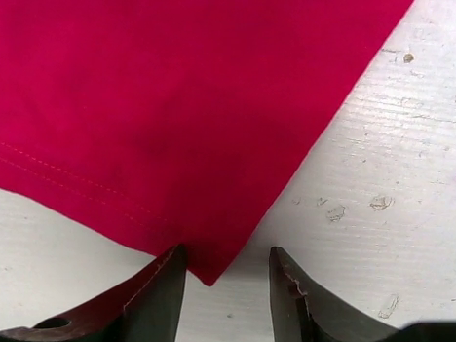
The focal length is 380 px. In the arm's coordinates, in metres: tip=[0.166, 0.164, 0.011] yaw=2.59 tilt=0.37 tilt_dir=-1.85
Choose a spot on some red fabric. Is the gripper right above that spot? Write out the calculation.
Red fabric: pixel (152, 105)
Going straight down, the gripper lands at: (226, 256)
Offset right in the picture ≈ -0.022 m
Offset up in the picture ≈ 0.059 m
Picture right, in the arm's axes = (cos(yaw), sin(yaw)) = (cos(2.59), sin(2.59)) = (-0.852, 0.524)
Picture up, in the arm's axes = (-sin(yaw), cos(yaw)) = (-0.524, -0.852)
Move = offset right × picture right + offset up × picture up = -0.022 × (-0.852, 0.524) + 0.059 × (-0.524, -0.852) = (-0.012, -0.062) m
Target = tip + move = (0.166, 0.164) + (-0.012, -0.062) = (0.154, 0.102) m
Distance to move = √((-0.012)² + (-0.062)²) = 0.063 m
Lined up (within 0.02 m)? 0.063 ≥ 0.02, so no
